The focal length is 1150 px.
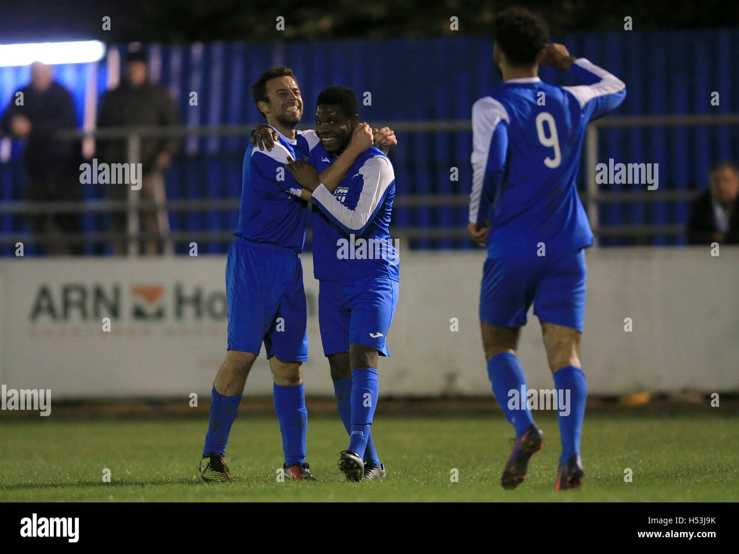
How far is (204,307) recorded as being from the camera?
38.6ft

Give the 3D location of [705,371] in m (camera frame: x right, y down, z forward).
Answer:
(3.27, 0.92, 11.18)

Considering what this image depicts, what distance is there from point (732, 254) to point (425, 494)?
6541 mm

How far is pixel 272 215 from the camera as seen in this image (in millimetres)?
6777

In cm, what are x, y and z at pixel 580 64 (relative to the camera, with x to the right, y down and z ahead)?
(108, -109, 589)

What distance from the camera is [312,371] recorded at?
11.6 meters

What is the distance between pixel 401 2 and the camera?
56.6ft

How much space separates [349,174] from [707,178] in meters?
6.89

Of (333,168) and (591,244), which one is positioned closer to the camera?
(591,244)

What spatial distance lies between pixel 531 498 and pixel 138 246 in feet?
26.1

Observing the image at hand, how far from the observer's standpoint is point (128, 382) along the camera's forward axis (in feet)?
39.0

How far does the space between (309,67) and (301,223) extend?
7809 millimetres

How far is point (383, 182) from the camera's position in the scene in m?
6.62

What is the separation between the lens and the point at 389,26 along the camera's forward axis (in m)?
17.2

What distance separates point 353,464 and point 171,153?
7473 mm

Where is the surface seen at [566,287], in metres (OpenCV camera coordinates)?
(0.95, 0.05, 5.55)

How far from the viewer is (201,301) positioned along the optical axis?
11779mm

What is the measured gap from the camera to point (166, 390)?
1191 centimetres

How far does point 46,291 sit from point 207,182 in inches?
94.4

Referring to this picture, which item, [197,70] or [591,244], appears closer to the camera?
[591,244]
